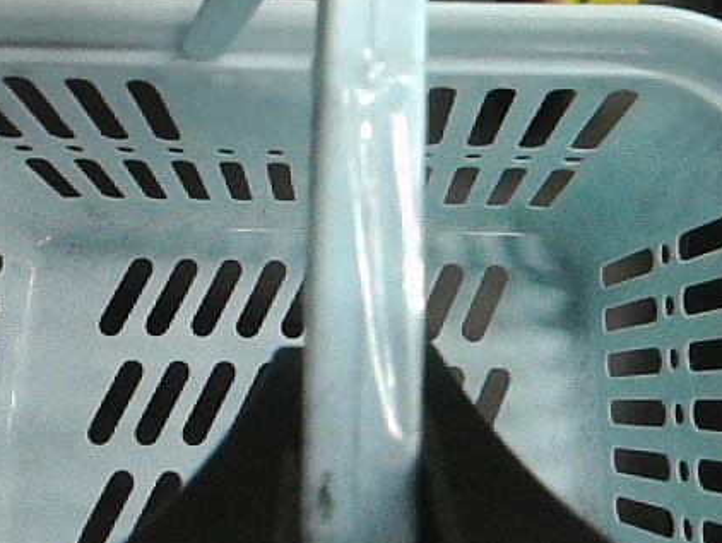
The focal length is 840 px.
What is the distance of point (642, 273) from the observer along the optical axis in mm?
301

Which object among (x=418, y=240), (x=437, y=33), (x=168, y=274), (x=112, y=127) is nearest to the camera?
(x=418, y=240)

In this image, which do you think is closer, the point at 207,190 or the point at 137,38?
the point at 137,38

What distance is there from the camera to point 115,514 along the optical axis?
33.0 centimetres

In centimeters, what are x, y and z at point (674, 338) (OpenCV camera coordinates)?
(10.0, 2.1, 27.5)

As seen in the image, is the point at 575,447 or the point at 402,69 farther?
the point at 575,447

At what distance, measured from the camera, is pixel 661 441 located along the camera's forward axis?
285mm

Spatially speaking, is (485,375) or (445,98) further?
(485,375)

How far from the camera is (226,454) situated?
0.291 feet

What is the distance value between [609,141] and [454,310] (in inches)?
4.33

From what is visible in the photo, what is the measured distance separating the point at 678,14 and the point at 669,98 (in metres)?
0.02

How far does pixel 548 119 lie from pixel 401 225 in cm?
17.8

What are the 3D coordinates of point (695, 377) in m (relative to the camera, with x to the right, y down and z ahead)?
(0.100, 0.031, 0.260)

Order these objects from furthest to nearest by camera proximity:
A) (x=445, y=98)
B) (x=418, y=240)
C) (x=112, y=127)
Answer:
(x=112, y=127), (x=445, y=98), (x=418, y=240)

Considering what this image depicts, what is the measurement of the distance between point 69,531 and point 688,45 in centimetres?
27.1

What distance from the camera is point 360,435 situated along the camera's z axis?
0.297ft

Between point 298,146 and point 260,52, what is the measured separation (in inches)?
2.22

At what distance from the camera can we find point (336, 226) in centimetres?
9.6

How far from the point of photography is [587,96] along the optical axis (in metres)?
0.23

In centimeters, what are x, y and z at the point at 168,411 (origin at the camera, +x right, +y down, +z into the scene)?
(-7.5, 5.4, 33.6)

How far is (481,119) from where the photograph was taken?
0.25 m

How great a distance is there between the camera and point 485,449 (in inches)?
3.54

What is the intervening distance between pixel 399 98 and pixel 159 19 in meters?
0.13
